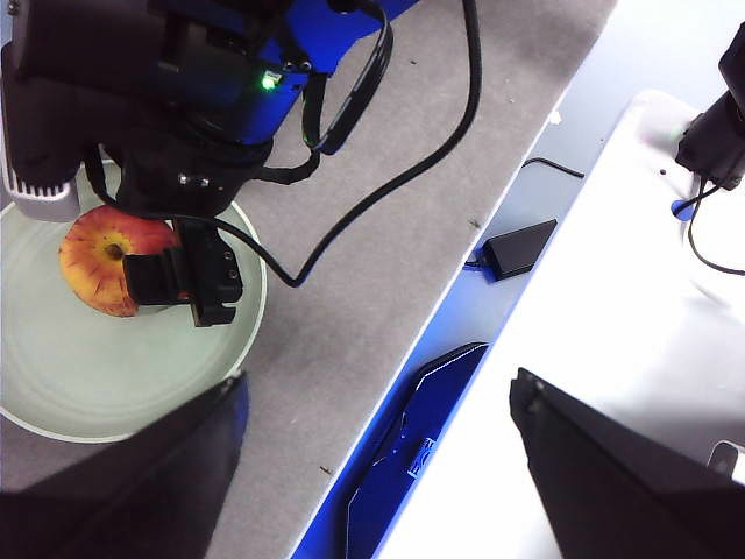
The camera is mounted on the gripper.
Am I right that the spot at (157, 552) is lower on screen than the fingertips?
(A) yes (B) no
(A)
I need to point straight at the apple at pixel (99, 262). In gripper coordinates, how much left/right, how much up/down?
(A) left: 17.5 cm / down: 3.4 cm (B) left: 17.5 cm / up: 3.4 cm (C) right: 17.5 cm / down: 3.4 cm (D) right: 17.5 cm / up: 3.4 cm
(A)
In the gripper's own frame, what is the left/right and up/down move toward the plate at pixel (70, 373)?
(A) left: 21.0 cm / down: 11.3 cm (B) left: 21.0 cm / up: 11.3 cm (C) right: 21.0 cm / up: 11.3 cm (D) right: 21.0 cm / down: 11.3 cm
(A)
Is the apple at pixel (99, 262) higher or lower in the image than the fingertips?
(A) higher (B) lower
(A)
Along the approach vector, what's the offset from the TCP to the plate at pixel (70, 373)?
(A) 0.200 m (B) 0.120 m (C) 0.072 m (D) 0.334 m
(A)
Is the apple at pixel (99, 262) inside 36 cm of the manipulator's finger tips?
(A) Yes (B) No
(A)
